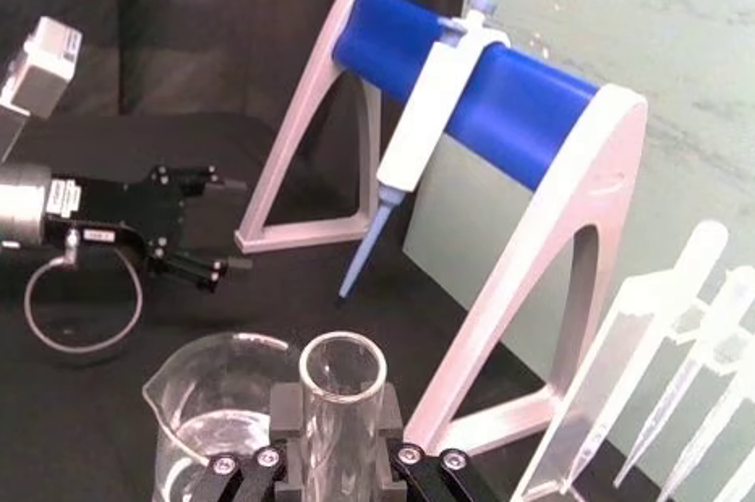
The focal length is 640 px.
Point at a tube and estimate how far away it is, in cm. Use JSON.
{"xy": [341, 416], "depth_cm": 13.5}
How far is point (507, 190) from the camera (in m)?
0.921
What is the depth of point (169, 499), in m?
0.318
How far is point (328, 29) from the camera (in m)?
0.570
